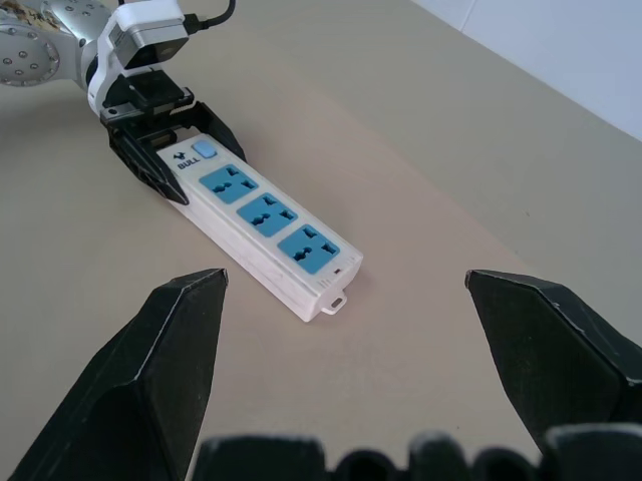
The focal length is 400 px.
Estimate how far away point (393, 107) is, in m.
0.466
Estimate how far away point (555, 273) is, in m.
0.360
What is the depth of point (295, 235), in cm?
28.2
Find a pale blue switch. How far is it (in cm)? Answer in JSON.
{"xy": [204, 147], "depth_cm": 31.7}
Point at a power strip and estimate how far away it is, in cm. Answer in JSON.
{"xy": [279, 243], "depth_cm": 27.5}
